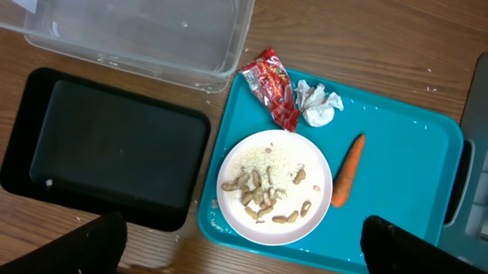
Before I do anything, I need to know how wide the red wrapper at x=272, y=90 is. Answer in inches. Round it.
Just about 2 in.
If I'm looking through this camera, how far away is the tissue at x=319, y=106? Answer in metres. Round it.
I'd say 0.39 m.
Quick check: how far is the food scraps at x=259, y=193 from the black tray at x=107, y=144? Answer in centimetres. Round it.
~26 cm
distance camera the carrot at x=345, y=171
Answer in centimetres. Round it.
About 40 cm.
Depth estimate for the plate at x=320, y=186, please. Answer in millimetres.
I'd say 408 mm.
